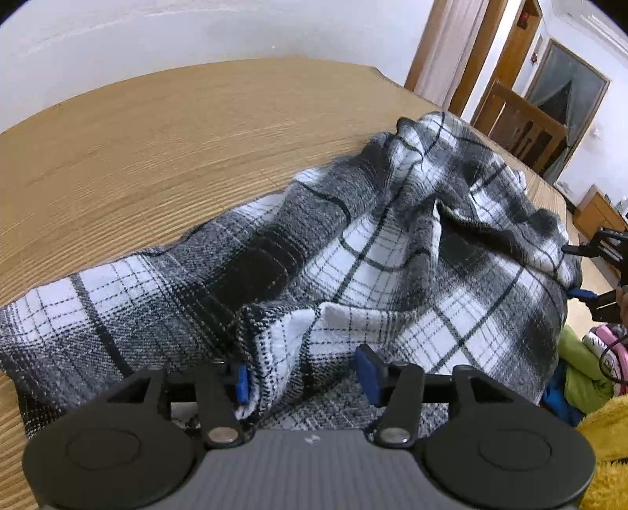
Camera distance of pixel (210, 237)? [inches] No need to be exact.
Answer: 8 in.
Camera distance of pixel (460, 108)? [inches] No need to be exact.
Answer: 56 in.
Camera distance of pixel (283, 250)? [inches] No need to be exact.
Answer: 7 in.
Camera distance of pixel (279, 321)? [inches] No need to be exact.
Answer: 5 in.
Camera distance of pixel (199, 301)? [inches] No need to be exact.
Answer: 7 in.
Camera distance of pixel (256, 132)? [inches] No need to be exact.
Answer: 13 in.
